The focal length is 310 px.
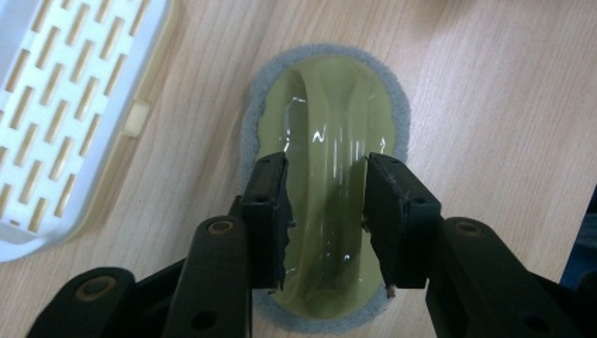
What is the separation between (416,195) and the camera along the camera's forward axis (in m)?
0.077

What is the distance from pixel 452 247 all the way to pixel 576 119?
0.165m

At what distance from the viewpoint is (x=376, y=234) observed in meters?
0.091

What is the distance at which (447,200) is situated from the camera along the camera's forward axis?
0.166 m

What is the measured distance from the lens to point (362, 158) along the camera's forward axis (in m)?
0.099

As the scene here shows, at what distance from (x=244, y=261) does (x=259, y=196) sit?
2.0cm

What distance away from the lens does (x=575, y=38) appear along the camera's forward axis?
16.8cm

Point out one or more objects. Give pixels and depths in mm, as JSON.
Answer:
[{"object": "green scrubber", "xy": [331, 127], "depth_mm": 96}]

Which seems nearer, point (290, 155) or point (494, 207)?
point (290, 155)

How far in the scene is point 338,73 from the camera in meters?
0.098

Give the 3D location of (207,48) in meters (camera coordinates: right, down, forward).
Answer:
(-0.048, -0.064, 0.162)

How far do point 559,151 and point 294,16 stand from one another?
163 millimetres

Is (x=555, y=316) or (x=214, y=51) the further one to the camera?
(x=214, y=51)

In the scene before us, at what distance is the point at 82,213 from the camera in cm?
14.8

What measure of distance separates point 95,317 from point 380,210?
0.070m

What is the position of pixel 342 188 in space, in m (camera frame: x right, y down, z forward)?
(0.014, 0.006, 0.098)

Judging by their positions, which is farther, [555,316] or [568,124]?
[568,124]

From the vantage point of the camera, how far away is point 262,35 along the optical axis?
0.163 m
